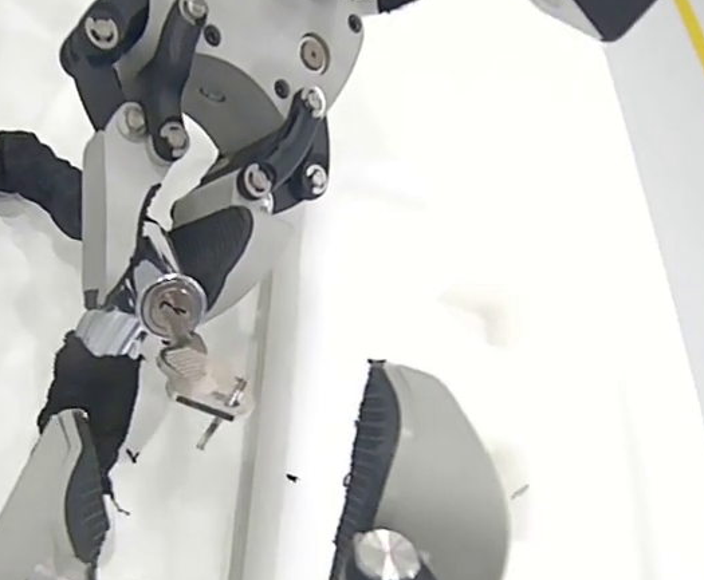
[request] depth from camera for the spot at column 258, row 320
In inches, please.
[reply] About 12.6in.
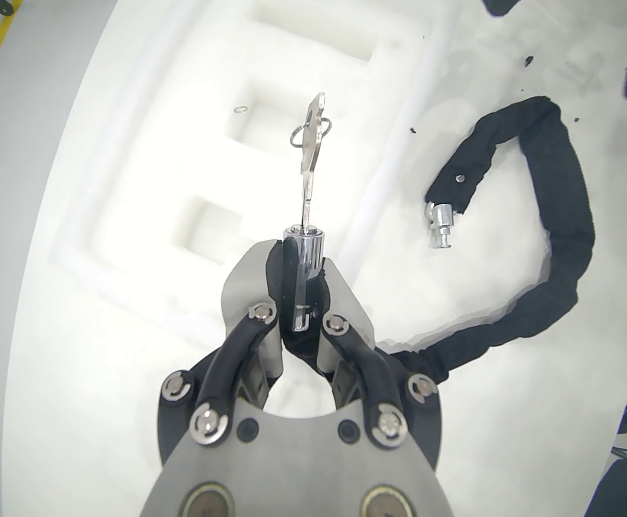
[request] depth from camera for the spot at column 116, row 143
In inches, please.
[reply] About 6.1in.
